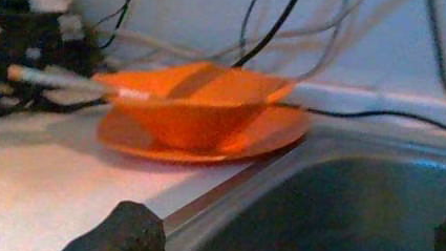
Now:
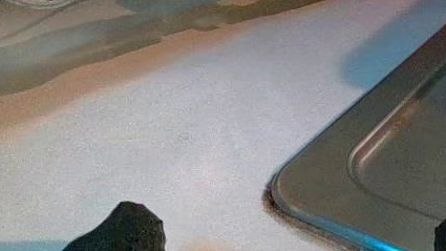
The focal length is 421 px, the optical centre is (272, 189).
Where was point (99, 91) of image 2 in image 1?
out of view
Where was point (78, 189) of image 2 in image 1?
out of view
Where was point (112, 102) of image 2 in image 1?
out of view
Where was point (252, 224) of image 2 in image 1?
out of view
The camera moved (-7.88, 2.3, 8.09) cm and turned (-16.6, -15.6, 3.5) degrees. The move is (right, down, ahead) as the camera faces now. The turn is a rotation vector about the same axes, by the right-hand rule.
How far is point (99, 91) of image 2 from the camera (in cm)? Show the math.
Match in image 1: out of view, so can't triangulate
Estimated depth: about 21.7 cm
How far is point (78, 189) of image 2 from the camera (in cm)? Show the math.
Match in image 1: out of view, so can't triangulate
Estimated depth: about 15.7 cm
